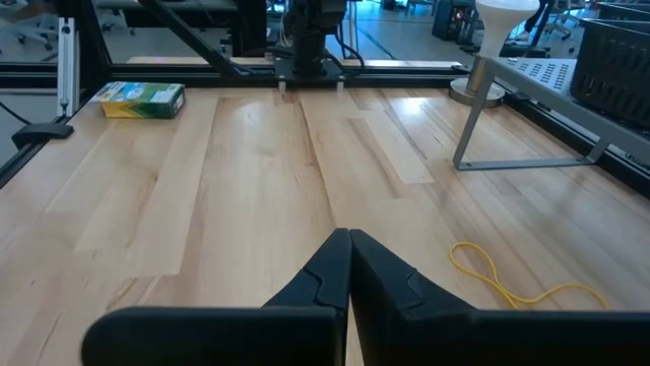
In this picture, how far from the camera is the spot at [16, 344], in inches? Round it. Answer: The spot at [16, 344] sits about 8 in away.
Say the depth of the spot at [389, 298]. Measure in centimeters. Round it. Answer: That's 6 cm.
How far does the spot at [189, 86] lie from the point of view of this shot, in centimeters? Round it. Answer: The spot at [189, 86] sits about 58 cm away.
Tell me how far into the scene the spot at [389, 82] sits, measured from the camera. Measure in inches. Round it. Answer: The camera is 25 in from the spot at [389, 82].
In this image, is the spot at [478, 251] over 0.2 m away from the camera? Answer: yes
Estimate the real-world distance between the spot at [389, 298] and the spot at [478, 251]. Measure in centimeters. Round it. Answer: The distance is about 28 cm.
